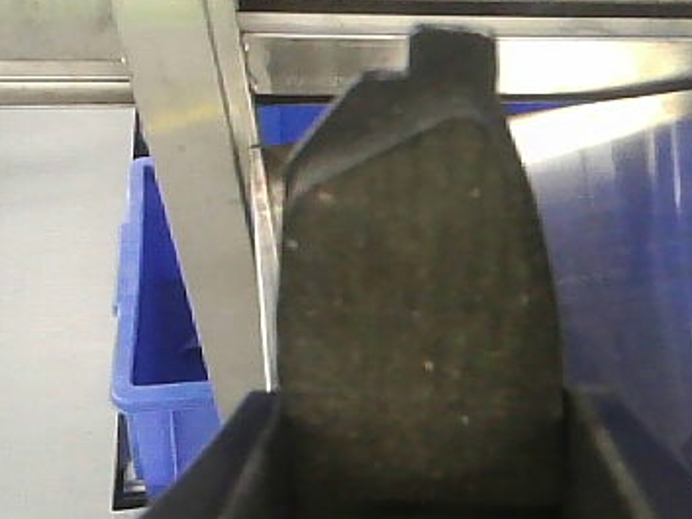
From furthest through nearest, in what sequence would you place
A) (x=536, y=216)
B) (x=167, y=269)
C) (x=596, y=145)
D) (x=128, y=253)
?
1. (x=167, y=269)
2. (x=128, y=253)
3. (x=596, y=145)
4. (x=536, y=216)

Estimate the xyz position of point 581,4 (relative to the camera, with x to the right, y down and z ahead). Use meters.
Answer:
(0.151, -0.164, 0.606)

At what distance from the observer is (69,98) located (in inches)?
24.60

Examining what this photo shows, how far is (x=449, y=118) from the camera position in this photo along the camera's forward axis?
103mm

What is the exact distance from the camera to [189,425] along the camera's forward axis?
866 millimetres

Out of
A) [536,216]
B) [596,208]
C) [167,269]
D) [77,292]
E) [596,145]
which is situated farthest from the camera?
[77,292]

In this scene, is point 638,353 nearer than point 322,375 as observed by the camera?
No

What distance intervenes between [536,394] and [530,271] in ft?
0.05

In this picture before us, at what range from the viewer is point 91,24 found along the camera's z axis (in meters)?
0.57

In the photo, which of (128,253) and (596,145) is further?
(128,253)

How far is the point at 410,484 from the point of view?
0.12 meters

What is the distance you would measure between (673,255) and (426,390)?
1.316 feet

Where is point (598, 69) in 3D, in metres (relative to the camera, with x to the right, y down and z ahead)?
(0.159, -0.119, 0.593)

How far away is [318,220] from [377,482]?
0.109ft

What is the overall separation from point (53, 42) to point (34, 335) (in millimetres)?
1181

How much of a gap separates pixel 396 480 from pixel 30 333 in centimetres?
165.6

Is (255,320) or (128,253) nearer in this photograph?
(255,320)

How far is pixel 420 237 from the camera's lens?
0.11m

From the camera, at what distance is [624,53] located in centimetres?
58.9

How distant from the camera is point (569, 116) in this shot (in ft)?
1.92

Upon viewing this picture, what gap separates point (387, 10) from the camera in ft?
1.95

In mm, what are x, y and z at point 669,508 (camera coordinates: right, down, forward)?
(29, 23, 87)

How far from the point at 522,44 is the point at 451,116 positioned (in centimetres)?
49.7
